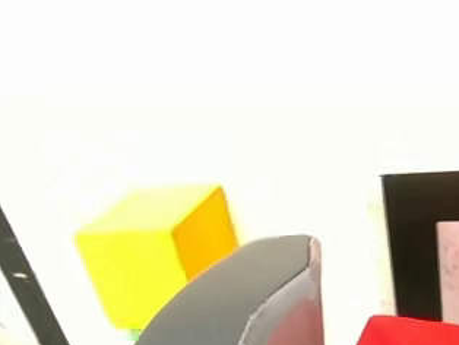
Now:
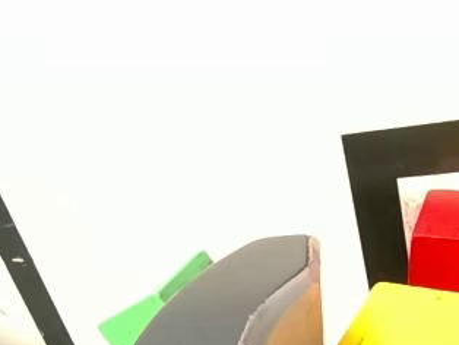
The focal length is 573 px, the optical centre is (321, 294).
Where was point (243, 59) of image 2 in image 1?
[279, 89]
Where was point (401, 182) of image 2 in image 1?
[441, 225]
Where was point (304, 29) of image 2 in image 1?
[350, 63]
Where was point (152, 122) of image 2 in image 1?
[174, 146]
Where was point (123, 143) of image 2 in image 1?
[141, 166]
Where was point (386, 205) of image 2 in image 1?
[423, 248]
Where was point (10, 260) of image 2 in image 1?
[12, 275]
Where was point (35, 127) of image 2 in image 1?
[44, 143]
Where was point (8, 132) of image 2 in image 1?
[12, 146]
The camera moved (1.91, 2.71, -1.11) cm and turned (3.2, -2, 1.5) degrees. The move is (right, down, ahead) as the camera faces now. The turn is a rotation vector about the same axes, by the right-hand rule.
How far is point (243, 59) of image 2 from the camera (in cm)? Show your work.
Same point in image 1: (279, 89)
Lens distortion: small
Corrected for the turn = (279, 89) rotated by (-3.2, 2, -1.5) degrees = (295, 126)
Parallax in y = 126 - 59 = 67 px
Pixels from centre = 126 - 294 = -168 px
Depth = (focal length * move down - pixels from centre * move ahead) / parallax = (573 * 2.71 - (-168) * (-1.11)) / 67 = (1552.83 - 186.48) / 67 = 1366.35 / 67 = 20.4 cm
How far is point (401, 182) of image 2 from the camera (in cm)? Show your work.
Same point in image 1: (441, 225)
Lens distortion: small
Corrected for the turn = (441, 225) rotated by (-3.2, 2, -1.5) degrees = (460, 253)
Parallax in y = 253 - 182 = 71 px
Pixels from centre = 253 - 294 = -41 px
Depth = (focal length * move down - pixels from centre * move ahead) / parallax = (573 * 2.71 - (-41) * (-1.11)) / 71 = (1552.83 - 45.51) / 71 = 1507.32 / 71 = 21.2 cm
